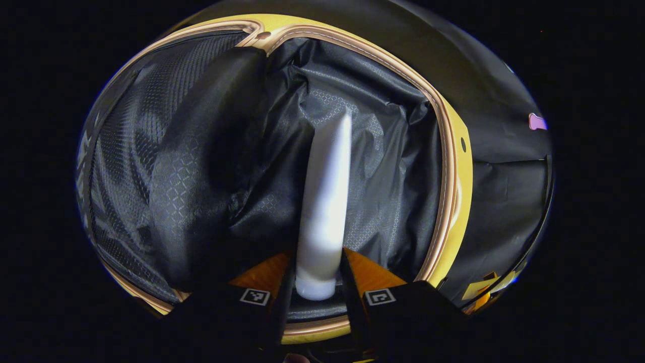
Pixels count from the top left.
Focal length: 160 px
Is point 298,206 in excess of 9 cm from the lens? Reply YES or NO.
YES
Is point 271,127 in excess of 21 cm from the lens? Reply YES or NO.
NO
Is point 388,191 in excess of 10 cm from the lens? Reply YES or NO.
YES
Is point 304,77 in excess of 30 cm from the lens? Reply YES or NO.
NO
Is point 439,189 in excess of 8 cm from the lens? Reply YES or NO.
YES
